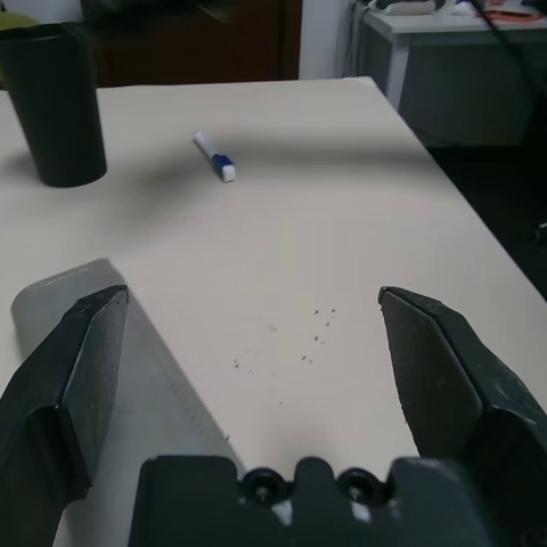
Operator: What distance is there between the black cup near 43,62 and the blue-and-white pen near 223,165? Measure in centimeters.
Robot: approx. 16.7 centimeters
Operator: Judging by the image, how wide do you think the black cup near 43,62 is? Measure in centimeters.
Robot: approx. 7.1 centimeters
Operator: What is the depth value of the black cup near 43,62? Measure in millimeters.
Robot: approx. 356 millimeters
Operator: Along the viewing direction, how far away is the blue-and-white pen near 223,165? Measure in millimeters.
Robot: approx. 397 millimeters
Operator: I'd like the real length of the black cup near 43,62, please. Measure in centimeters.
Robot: approx. 15.0 centimeters
